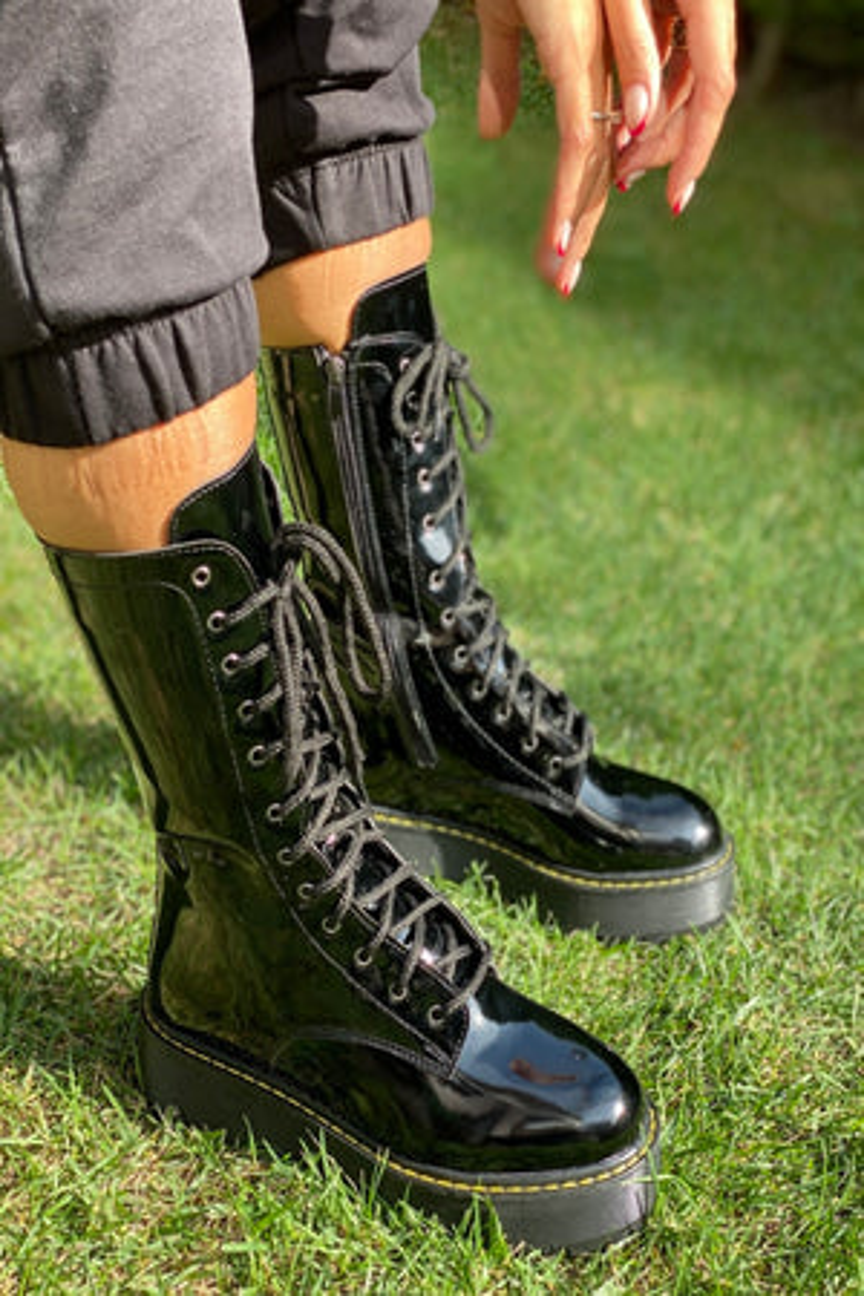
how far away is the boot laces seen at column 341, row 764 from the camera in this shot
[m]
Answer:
1.223 m
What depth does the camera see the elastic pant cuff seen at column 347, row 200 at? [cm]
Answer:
131.0 cm
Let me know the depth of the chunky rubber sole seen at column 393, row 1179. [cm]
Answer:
119.1 cm
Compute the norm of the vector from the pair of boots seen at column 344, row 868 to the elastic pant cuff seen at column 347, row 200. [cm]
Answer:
38.7 cm
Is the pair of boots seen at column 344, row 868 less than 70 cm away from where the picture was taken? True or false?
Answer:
false
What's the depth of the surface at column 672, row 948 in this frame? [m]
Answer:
1.413 m
